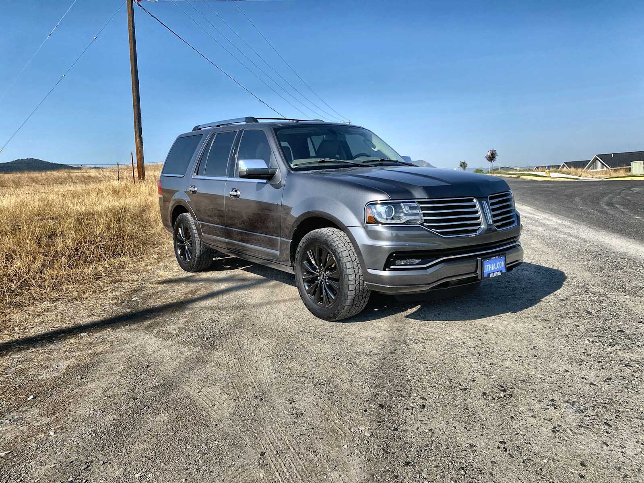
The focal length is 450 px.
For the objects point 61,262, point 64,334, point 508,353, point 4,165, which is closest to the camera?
point 508,353

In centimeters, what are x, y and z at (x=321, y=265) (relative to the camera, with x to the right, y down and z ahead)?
(0, 23, 429)

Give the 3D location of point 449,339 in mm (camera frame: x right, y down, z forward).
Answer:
(1069, 819, 3797)

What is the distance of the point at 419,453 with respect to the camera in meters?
2.33

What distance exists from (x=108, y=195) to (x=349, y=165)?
11.1 m

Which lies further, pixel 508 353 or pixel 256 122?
pixel 256 122

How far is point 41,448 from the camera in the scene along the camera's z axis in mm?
2498

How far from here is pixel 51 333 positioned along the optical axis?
4316 millimetres

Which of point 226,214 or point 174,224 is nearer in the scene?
point 226,214

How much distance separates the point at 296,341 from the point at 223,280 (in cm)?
250

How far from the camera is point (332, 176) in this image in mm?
4312

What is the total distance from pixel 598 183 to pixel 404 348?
2878 cm

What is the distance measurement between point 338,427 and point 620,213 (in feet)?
39.0

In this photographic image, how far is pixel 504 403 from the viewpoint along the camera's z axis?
9.10 ft

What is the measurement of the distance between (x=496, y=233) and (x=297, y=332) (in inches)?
79.2

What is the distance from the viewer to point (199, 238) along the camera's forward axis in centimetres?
629

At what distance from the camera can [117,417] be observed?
279 centimetres

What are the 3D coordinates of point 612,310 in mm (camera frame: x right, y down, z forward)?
(2713, 646, 4230)

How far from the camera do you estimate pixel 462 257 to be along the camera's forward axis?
3.86 metres

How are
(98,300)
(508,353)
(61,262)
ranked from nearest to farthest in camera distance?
(508,353)
(98,300)
(61,262)

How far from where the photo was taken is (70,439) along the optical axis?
2582 millimetres

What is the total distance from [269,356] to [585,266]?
4553 millimetres

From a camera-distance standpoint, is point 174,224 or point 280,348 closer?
point 280,348
